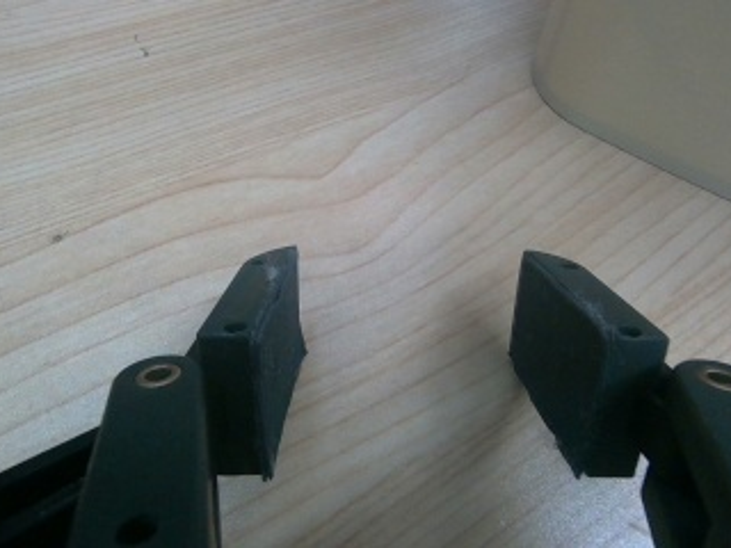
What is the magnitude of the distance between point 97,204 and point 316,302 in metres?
0.062

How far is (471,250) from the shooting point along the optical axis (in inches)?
4.85

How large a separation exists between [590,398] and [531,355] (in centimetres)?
1.8

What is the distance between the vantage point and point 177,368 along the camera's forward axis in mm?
66

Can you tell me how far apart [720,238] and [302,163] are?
11.2 cm

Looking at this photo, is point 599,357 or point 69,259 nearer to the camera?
point 599,357

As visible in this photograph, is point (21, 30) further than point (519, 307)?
Yes

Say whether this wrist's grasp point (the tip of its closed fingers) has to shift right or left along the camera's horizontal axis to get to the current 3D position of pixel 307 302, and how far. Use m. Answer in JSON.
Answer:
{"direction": "left", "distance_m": 0.022}

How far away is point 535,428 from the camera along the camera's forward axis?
102 mm

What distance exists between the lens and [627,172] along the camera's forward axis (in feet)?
0.454

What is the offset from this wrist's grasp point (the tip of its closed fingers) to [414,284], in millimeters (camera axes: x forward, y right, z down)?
(4, 2, -5)

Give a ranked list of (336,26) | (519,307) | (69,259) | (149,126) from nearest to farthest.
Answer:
(519,307)
(69,259)
(149,126)
(336,26)

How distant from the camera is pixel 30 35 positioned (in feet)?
0.508

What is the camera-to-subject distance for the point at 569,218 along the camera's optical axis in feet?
0.425

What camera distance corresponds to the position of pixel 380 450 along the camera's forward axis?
3.86 inches

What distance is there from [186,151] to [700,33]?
0.128 m

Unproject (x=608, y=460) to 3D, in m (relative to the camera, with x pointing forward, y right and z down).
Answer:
(0.073, 0.036, 0.027)

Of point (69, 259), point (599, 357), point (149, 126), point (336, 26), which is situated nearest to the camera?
point (599, 357)

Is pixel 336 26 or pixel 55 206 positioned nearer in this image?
pixel 55 206

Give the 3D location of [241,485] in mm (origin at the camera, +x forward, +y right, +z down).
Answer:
(94, -24, 40)

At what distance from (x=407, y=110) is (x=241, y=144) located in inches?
1.95

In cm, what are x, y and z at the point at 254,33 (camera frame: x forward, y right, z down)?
(16.1, -3.6, -7.8)

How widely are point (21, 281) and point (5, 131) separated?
0.051 metres

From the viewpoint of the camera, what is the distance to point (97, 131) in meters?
0.137

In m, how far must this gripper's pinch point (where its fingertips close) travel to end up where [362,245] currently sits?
0.020

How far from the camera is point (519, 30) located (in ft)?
0.551

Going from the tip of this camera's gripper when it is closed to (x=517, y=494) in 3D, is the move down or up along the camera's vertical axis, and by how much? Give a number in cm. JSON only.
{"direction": "down", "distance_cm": 3.5}
